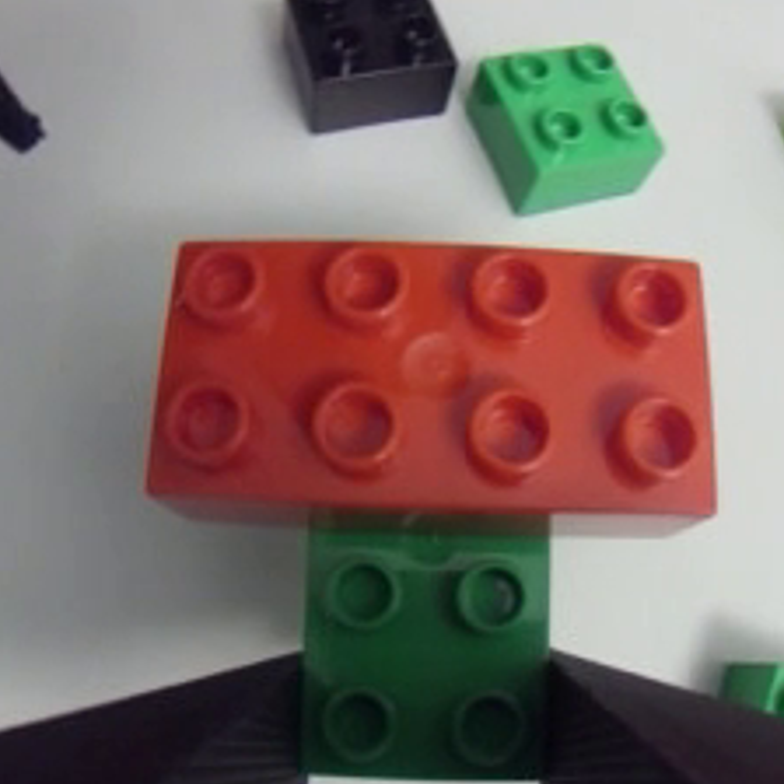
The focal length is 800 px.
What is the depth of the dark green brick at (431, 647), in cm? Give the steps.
Real size ~ 3.1 cm
Endpoints: (302, 647), (547, 647)
Apparent size = 547 - 302 = 245 px
Depth = focal length * real size / apparent size = 800 * 3.1 / 245 = 10.1 cm
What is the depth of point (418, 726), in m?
0.10
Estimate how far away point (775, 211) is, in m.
0.18
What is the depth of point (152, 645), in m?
0.14
